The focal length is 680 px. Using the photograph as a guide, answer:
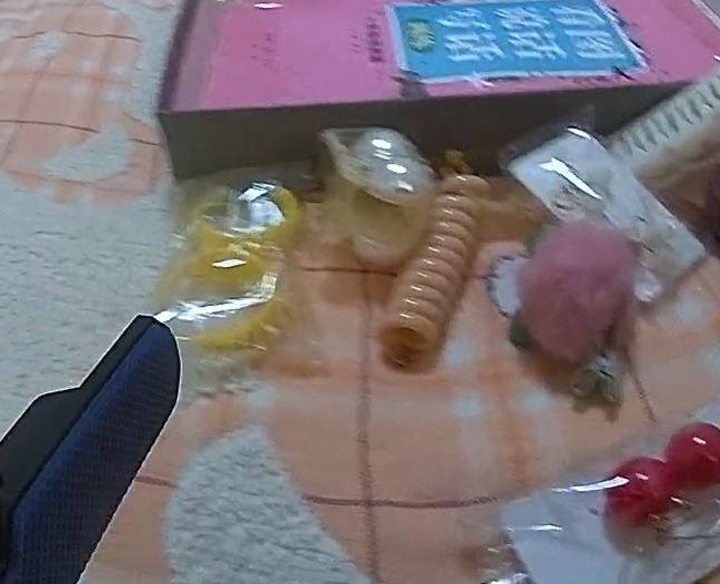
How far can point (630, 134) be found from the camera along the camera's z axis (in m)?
0.233

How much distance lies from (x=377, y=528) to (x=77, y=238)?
0.480 ft

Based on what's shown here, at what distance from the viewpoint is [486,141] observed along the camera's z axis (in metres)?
0.239

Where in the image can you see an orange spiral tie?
[438, 282]

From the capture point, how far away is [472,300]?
20.9 cm

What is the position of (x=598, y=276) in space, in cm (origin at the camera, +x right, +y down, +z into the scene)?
(6.2, -0.3, 17.1)

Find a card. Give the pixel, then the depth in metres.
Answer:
[663,458], 0.147 metres

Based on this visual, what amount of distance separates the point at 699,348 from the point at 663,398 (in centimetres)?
2.3

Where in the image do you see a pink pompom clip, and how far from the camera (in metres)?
[576,293], 0.171 metres

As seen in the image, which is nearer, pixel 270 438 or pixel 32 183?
pixel 270 438

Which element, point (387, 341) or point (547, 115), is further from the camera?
point (547, 115)

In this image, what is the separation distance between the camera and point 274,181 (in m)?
0.233

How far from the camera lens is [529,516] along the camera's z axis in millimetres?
155

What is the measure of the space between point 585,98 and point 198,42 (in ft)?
0.584

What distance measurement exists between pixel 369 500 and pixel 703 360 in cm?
10.3

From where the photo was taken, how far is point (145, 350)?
105 mm

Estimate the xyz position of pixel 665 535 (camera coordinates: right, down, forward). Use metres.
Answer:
(0.069, 0.062, 0.145)

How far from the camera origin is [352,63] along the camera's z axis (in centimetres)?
31.0

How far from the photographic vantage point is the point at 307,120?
0.227 meters

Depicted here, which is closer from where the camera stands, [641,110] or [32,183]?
[641,110]
